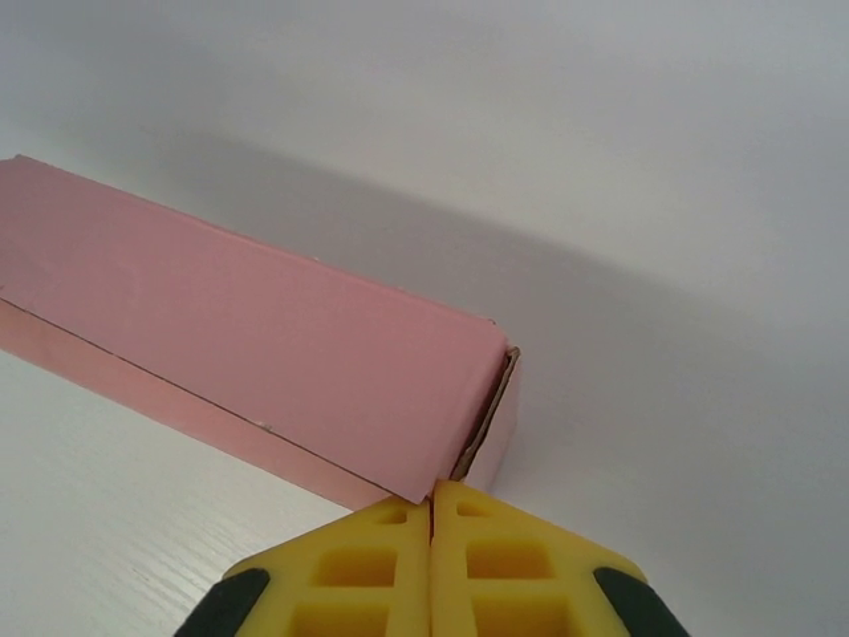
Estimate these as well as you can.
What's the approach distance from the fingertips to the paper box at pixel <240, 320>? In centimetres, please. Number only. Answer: 2.4
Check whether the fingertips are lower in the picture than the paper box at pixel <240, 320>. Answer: yes
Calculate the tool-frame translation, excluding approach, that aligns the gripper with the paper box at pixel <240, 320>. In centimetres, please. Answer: left: 3.8; up: 2.7
